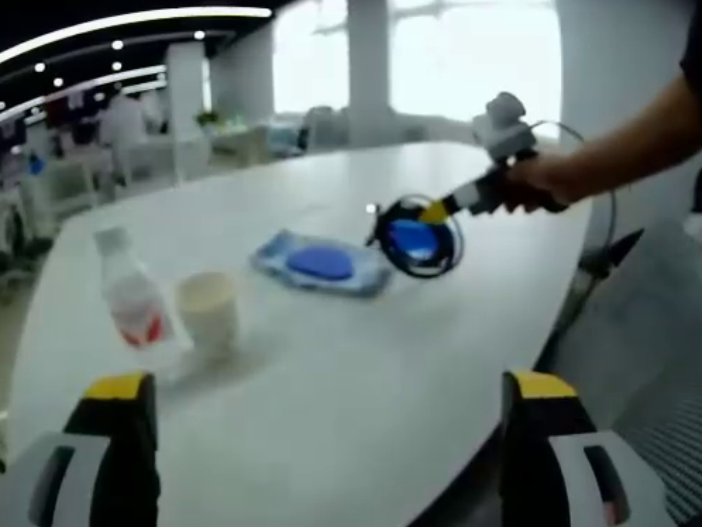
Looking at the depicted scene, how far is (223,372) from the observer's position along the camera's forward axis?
0.284 meters

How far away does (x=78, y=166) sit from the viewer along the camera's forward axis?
1.490 metres

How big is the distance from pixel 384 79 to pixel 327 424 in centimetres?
323.8

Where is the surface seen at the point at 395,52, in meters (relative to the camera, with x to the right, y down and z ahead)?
(0.500, -2.117, 2.474)

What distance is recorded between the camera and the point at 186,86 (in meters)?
4.154

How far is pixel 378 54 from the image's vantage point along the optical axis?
102.36 inches

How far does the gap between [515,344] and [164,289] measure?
0.508 m

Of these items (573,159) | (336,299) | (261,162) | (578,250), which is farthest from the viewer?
(261,162)

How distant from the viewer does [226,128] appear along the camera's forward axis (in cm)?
300.4

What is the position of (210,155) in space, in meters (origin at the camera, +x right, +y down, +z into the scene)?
(-1.613, -1.252, 3.047)

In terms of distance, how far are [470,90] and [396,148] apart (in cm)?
129.4

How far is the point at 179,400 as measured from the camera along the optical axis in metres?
0.242

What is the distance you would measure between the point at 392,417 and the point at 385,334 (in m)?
0.115

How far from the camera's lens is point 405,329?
35.7 centimetres

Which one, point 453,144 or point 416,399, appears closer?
point 416,399

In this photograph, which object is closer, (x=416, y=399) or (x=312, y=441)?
(x=312, y=441)

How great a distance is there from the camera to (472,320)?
36.9 centimetres

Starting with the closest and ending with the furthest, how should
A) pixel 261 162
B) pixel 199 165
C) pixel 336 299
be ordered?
pixel 336 299 < pixel 199 165 < pixel 261 162

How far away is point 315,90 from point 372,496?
4.158m

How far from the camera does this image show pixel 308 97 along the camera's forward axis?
11.871 feet

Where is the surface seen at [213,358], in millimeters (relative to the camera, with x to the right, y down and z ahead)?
(-147, 105, 290)

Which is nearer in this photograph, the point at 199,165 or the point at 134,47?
the point at 199,165

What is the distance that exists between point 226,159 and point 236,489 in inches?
146.68
